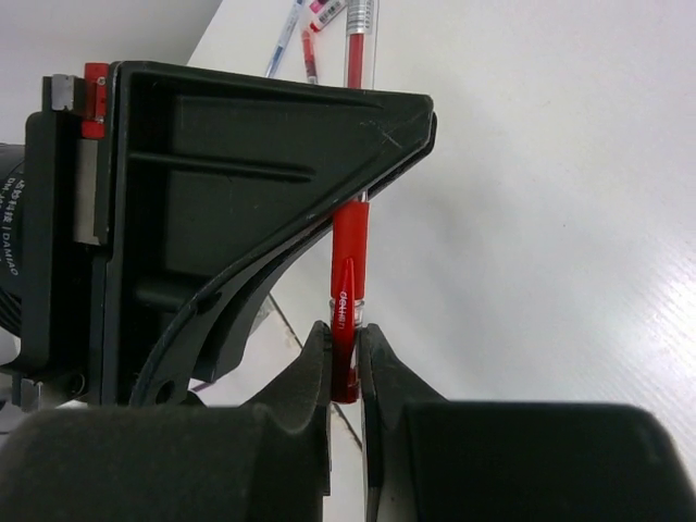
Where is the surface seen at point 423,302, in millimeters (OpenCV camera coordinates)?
(61, 34, 374)

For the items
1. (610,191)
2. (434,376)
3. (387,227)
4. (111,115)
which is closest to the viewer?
(111,115)

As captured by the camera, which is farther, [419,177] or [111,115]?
[419,177]

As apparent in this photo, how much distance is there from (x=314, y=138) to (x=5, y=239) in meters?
0.101

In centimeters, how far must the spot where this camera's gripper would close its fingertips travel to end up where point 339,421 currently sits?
29.6

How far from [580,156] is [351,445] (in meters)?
0.317

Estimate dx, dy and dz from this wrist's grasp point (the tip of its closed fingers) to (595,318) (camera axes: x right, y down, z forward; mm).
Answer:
(173, 15, 151)

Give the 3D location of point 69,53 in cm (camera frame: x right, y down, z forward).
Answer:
(-38.6, -28.5, 57.3)

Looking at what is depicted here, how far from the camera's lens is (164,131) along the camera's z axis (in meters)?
0.120

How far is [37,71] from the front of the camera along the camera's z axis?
568 millimetres

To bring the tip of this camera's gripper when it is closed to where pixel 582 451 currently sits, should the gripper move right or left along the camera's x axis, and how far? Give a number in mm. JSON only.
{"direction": "right", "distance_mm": 19}

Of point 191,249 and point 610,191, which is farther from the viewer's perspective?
point 610,191

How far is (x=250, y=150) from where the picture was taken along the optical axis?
0.392ft

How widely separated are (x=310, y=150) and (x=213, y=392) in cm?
46.7

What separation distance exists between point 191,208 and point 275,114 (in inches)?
1.43

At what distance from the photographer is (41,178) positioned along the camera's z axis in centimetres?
11.3

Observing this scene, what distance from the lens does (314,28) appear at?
1.478 feet

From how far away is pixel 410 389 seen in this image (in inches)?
3.41

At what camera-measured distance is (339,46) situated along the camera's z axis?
435mm

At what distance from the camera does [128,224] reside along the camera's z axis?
11.7 centimetres

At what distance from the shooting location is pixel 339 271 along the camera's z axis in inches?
4.97

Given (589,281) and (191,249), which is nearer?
(191,249)

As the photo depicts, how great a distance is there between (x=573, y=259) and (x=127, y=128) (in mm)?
297

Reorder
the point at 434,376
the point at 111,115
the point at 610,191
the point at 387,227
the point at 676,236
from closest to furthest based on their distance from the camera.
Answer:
the point at 111,115 → the point at 676,236 → the point at 610,191 → the point at 434,376 → the point at 387,227

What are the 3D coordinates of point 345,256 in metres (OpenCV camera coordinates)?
(-0.002, -0.002, 0.126)

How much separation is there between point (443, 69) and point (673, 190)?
0.667 feet

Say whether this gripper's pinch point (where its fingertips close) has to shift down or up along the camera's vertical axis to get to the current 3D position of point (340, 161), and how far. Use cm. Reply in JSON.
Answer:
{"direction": "up", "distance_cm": 5.1}
